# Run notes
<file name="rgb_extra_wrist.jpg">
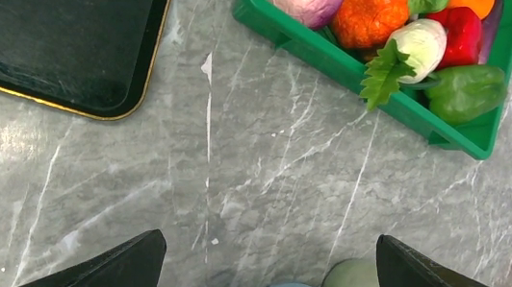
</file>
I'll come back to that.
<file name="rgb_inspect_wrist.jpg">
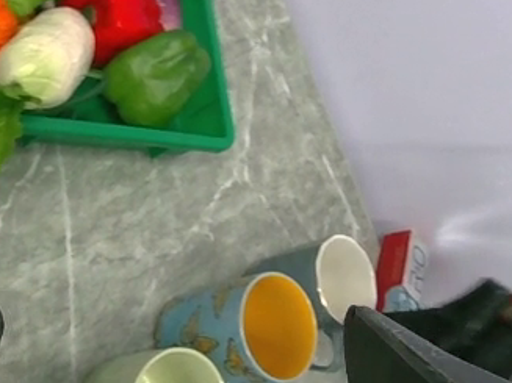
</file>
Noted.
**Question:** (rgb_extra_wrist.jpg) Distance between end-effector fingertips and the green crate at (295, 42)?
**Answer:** 26.0cm.

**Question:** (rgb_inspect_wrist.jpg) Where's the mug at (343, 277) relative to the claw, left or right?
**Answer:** Right.

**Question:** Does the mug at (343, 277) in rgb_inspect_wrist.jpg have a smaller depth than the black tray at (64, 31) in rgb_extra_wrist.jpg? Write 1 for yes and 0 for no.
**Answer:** 0

